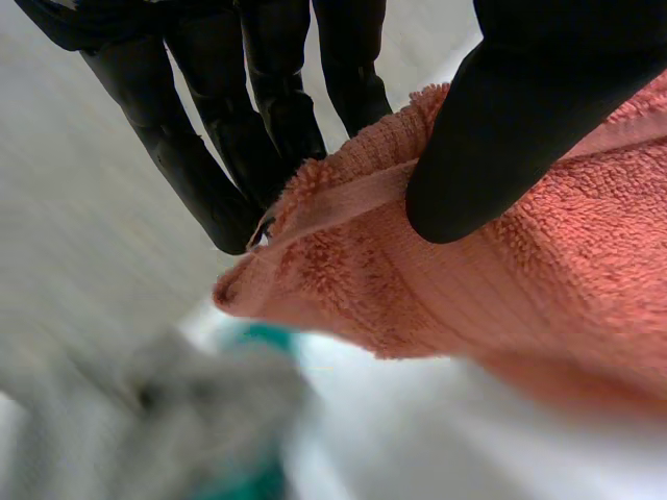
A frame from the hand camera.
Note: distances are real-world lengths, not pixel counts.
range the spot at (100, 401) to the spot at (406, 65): 651 mm
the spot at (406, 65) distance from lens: 687 mm
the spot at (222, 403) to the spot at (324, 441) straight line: 78 mm
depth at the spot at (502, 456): 211 mm
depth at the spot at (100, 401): 277 mm
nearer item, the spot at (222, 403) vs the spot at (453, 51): the spot at (222, 403)
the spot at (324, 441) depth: 292 mm
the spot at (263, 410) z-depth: 280 mm
